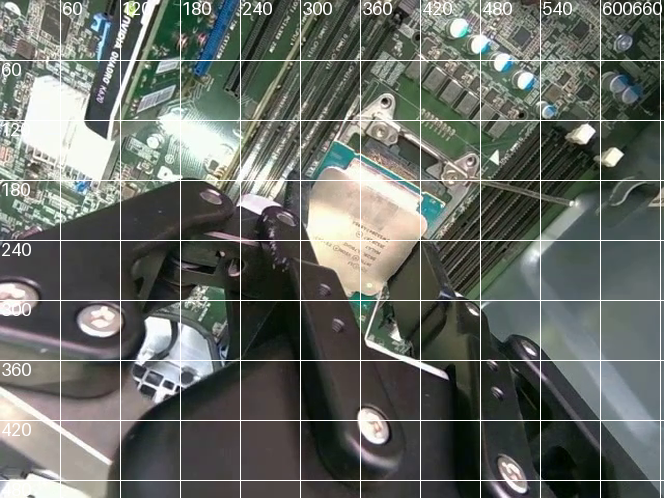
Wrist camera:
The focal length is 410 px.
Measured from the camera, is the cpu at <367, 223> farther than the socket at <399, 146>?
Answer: No
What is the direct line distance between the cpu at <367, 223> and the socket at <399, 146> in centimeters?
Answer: 9.1
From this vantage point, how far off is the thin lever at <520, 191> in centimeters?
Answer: 19.4
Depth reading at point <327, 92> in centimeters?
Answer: 20.5
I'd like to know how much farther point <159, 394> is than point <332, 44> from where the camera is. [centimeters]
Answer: 10.7
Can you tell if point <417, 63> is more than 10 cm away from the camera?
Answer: Yes
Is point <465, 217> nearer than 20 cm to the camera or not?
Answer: No
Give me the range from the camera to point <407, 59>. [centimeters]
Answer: 19.9
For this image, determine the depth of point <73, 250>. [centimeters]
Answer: 6.8
